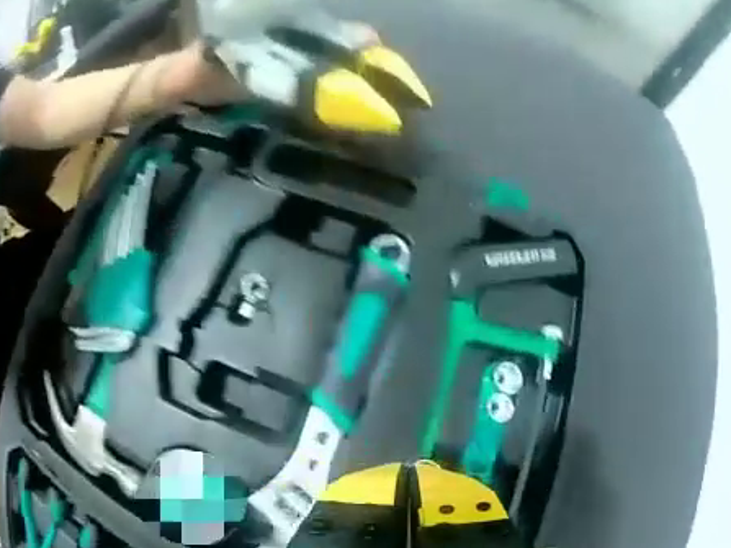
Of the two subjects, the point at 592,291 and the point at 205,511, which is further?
the point at 592,291

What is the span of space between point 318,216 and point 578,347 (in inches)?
7.14

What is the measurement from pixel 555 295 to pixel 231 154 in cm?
24.1

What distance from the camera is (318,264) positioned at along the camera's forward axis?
0.640ft

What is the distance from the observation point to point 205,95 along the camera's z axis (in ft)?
0.800

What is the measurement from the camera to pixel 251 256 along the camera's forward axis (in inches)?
7.80

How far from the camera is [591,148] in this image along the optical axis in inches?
12.18

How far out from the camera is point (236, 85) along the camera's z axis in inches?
9.48

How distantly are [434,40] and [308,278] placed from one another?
1.206ft

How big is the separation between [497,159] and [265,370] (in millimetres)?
252

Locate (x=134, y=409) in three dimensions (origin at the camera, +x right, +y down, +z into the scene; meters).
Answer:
(-0.135, 0.072, 0.154)

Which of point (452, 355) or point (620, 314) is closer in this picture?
point (452, 355)

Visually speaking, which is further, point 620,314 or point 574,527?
point 620,314

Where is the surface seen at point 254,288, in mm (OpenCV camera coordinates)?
(-63, 7, 189)

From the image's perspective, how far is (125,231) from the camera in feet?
0.623

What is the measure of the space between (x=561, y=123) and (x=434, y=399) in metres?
0.337

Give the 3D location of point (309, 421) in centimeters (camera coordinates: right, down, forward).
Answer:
(-3.0, 7.3, 16.1)

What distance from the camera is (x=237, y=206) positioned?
207 millimetres

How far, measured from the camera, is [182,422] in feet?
0.506

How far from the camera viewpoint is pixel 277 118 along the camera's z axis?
0.239m

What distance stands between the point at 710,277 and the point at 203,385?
516 millimetres

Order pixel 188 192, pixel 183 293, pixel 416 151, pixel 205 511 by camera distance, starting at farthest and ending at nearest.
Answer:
pixel 416 151, pixel 188 192, pixel 183 293, pixel 205 511

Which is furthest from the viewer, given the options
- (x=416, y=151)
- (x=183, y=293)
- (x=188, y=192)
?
(x=416, y=151)
